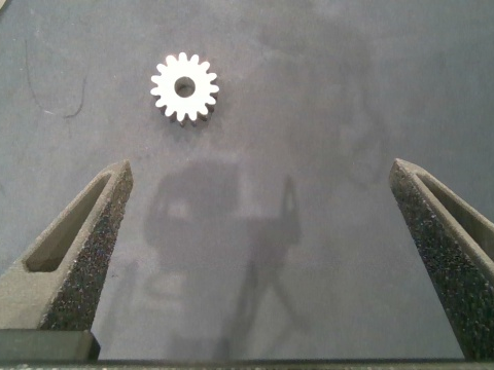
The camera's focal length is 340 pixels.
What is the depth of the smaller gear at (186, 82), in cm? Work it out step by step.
Physical size ~ 4.6 cm
Edges: (170, 116), (198, 60)
Size in the image = sqrt((198 - 170)**2 + (116 - 60)**2) = 63 px
Distance = focal length * physical size / size in the image = 340 * 4.6 / 63 = 24.8 cm
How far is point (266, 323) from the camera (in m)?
0.292
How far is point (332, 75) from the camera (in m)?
0.280
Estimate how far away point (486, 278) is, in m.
0.076
